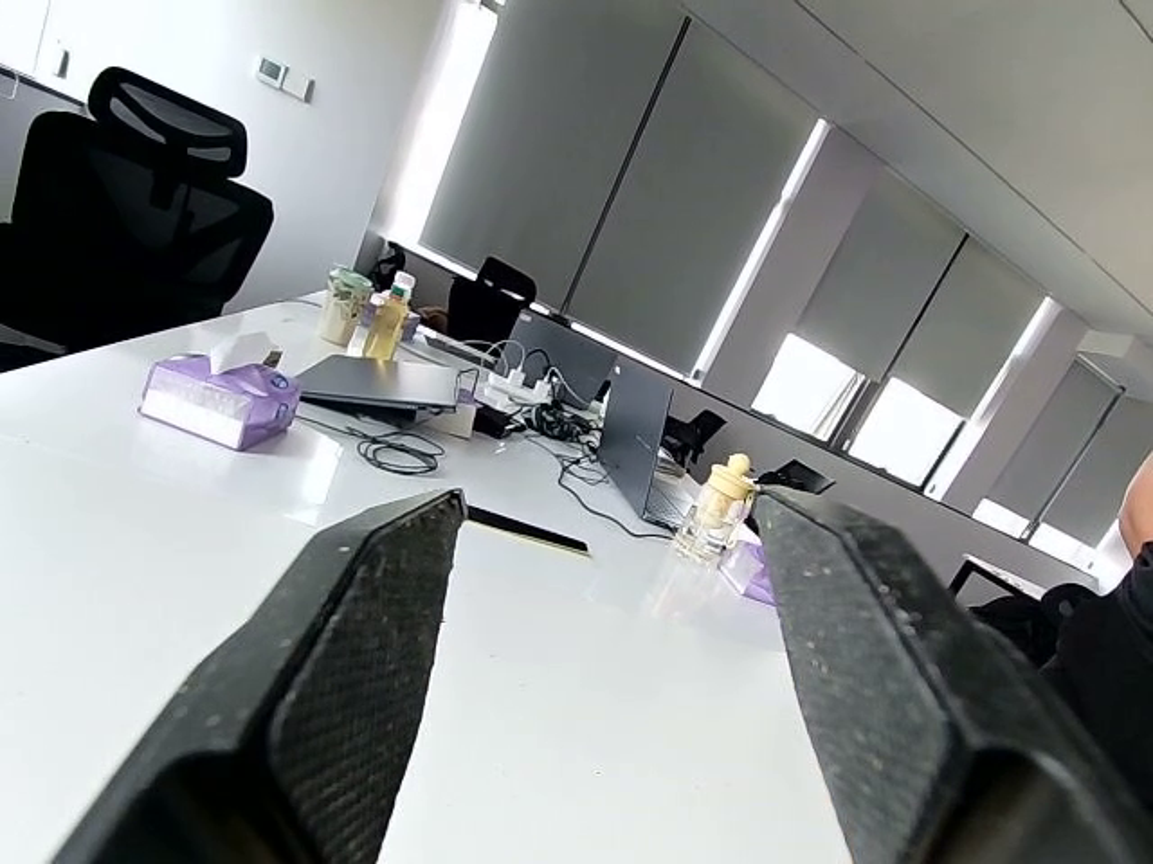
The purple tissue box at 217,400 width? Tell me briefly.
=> Approximately 0.075m.
